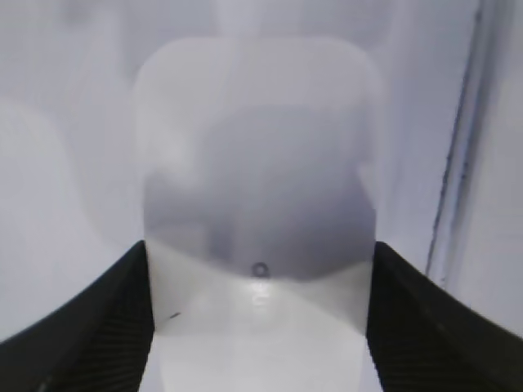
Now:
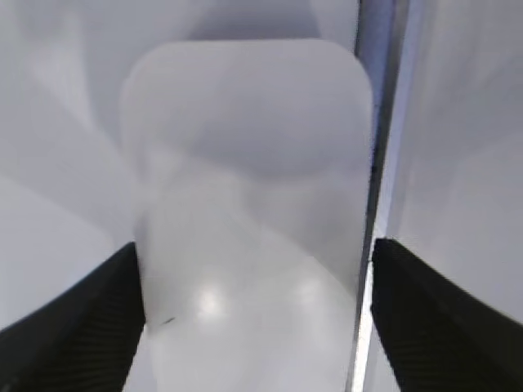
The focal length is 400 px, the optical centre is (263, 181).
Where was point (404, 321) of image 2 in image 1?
on the gripper
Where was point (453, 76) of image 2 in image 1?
[511, 132]
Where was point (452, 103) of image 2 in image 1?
[510, 149]
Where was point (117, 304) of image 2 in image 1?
on the gripper
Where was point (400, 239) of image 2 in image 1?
[475, 242]
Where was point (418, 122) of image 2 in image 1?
[491, 159]
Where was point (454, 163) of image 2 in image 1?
[510, 189]
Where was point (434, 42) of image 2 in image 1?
[502, 111]
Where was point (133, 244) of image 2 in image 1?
on the gripper
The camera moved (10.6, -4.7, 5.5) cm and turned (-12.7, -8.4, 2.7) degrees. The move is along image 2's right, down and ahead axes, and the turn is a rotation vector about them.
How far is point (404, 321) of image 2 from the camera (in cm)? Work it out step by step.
Same point in image 1: it moves with the camera, so can't triangulate
Depth by eye: about 9.7 cm
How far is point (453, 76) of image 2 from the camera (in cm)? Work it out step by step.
Same point in image 1: (511, 132)
Lens distortion: small
With the camera's turn undone = (511, 132) rotated by (12.7, 8.4, -2.7) degrees = (615, 10)
Disparity in x = 615 - 453 = 162 px
Pixels from centre = 615 - 263 = 352 px
Depth = (focal length * move right - pixels from centre * move ahead) / disparity = (400 * 10.6 - 352 * 5.5) / 162 = (4240 - 1936) / 162 = 2304 / 162 = 14.2 cm
